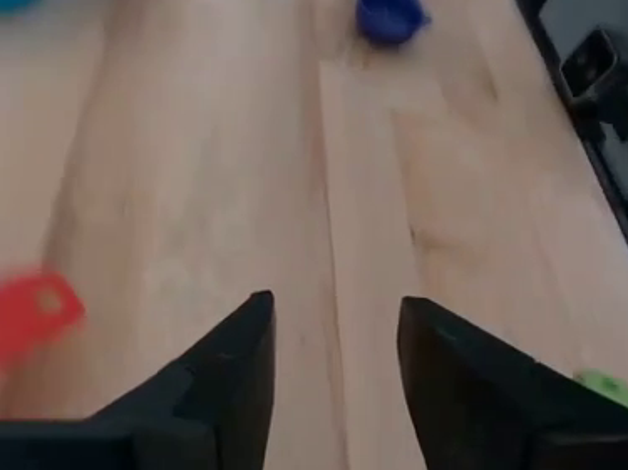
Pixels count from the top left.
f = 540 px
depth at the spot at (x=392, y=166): 339 mm
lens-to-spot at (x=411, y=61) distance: 410 mm
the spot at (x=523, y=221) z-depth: 343 mm
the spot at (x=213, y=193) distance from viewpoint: 289 mm
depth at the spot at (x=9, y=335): 186 mm
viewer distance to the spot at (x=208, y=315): 248 mm
